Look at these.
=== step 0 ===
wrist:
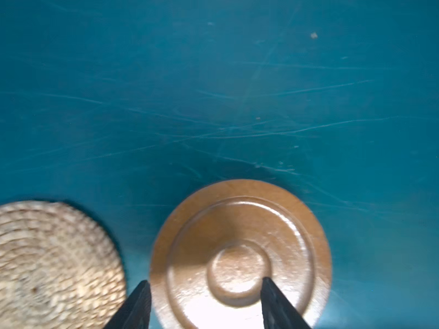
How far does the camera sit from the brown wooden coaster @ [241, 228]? around 10.9 cm
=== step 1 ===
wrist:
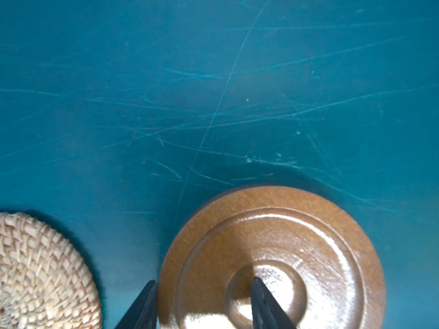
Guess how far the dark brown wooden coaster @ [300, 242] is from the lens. around 8.6 cm
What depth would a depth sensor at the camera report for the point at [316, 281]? around 8.7 cm
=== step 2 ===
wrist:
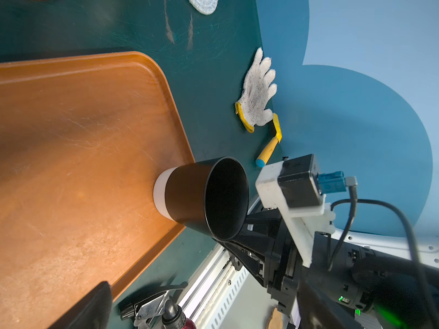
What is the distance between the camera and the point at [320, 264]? around 18.7 cm
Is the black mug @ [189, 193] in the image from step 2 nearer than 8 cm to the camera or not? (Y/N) N
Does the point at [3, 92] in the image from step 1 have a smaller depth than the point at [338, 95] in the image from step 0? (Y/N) Y
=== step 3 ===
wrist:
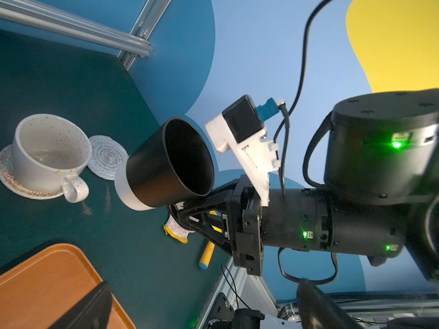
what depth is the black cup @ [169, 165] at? around 16.9 cm
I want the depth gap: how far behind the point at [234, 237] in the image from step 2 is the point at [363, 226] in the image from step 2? around 41.5 cm
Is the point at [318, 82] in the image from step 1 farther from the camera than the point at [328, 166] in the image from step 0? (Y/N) N
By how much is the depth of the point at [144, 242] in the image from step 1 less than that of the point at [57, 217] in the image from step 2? 6.3 cm
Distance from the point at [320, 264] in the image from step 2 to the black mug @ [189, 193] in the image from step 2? around 14.8 cm
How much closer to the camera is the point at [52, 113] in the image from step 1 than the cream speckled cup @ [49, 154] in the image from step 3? 21.9 cm
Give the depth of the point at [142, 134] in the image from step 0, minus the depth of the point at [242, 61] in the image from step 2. -33.1 cm
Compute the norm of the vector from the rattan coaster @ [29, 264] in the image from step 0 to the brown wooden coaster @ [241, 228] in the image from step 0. around 13.2 cm
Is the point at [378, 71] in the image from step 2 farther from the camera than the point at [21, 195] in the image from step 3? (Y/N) Y
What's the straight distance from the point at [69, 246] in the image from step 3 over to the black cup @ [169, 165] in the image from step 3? around 25.5 cm
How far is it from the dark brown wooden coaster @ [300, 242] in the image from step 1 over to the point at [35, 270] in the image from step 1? around 13.8 cm
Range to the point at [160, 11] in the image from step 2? around 26.5 cm
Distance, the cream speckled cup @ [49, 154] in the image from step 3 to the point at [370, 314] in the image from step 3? around 89.7 cm
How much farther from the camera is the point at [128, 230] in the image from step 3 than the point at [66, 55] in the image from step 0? 26.6 cm
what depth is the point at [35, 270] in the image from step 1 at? around 8.8 cm
